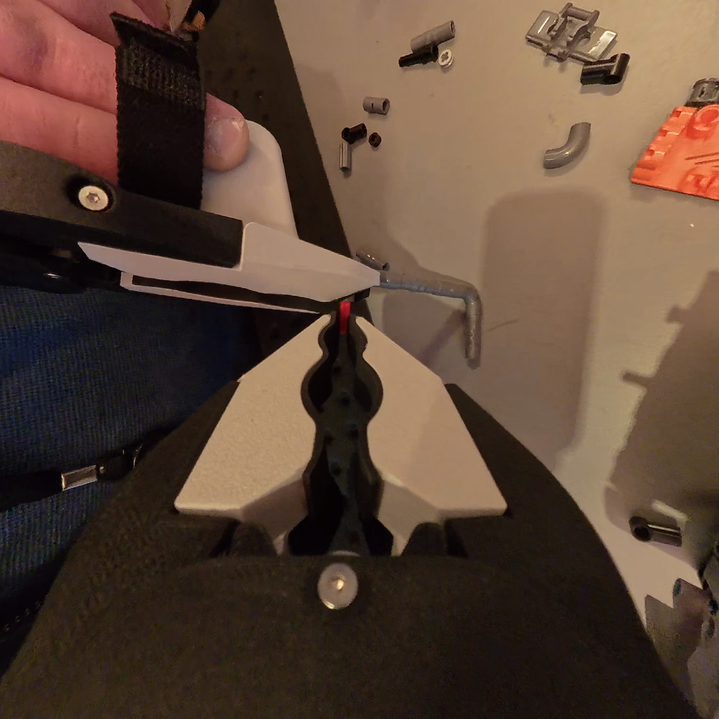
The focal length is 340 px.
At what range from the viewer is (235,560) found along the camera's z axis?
2.07 inches

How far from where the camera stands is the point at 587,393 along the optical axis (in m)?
0.167

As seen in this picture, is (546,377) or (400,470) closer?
(400,470)

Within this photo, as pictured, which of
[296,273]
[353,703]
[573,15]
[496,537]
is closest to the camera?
[353,703]

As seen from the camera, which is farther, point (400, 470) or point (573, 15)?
point (573, 15)

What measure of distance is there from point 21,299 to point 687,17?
32.2 centimetres

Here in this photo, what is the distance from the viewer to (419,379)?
97mm

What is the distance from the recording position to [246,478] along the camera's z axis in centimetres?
6.8

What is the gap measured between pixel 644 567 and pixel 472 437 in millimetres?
146

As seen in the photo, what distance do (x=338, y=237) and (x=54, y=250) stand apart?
0.548 feet

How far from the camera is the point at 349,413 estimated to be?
22.5cm

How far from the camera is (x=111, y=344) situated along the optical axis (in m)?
0.197

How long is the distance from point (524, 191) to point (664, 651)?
190 millimetres

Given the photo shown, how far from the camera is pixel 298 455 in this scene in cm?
7.3

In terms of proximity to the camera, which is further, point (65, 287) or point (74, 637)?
point (65, 287)

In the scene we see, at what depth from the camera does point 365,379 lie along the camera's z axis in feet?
0.337

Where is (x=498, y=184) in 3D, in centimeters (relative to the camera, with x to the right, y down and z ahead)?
(7.3, -9.2, 18.2)

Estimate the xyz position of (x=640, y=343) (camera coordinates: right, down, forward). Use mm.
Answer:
(121, -7, 154)

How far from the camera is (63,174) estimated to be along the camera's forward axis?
0.073 meters

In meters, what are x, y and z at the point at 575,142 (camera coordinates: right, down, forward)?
(0.096, -0.097, 0.155)

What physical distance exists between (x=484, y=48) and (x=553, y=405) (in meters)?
0.190

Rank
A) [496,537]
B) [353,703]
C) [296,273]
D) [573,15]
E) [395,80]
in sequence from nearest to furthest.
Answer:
[353,703], [496,537], [296,273], [573,15], [395,80]

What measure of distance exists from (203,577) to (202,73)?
391 millimetres
